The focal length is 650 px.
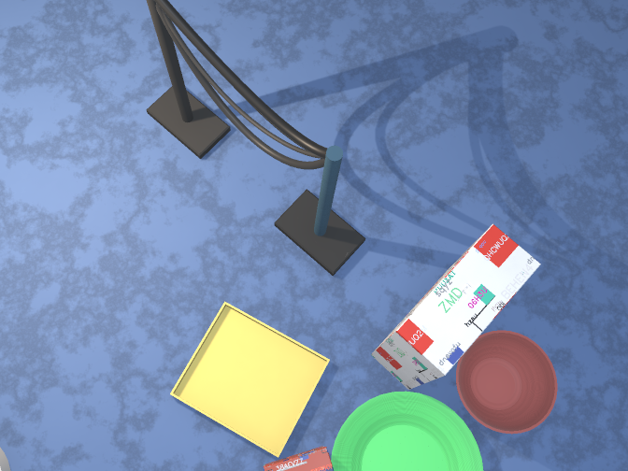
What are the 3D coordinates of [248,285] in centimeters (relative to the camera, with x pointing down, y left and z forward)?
(6.6, 8.7, 85.6)

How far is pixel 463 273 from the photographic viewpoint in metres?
0.676

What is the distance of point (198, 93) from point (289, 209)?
22.6cm

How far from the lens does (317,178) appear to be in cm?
90.6

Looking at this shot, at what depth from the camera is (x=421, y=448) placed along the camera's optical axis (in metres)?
0.802

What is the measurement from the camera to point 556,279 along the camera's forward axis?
880mm

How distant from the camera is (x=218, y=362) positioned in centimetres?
82.1

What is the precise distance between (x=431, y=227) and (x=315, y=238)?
0.528 ft

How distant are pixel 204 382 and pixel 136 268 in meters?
0.176

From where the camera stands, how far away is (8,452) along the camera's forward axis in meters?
0.778

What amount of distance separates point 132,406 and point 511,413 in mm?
470

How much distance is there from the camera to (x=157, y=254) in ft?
2.829

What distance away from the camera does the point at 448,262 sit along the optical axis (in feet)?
2.885

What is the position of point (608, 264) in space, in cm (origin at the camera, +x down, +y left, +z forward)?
(3.8, -39.4, 89.0)

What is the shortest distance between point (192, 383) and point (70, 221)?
0.276 meters

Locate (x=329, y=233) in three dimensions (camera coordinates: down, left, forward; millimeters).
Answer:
(-3, -20, 868)

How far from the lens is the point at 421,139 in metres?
0.932
